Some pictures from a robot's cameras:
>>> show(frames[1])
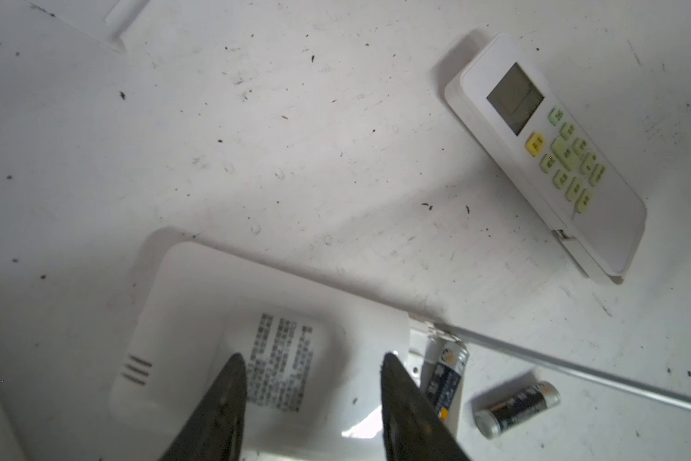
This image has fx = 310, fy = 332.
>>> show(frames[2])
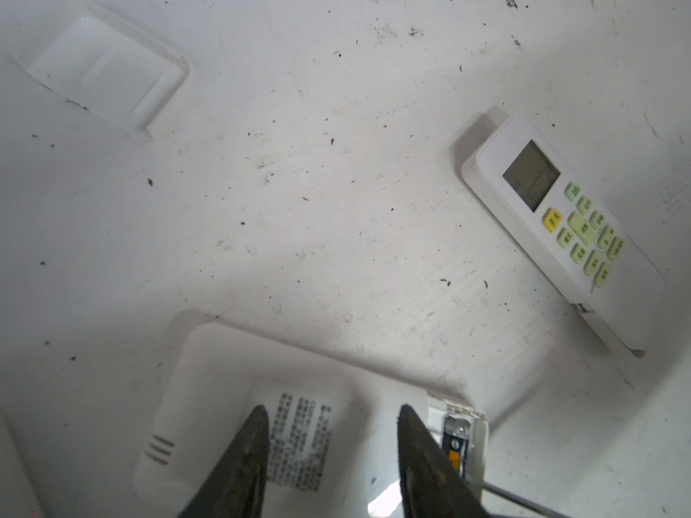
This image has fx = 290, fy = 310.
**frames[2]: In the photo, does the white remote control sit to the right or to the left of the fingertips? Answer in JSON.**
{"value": "left"}

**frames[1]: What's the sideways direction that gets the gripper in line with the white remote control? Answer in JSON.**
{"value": "right"}

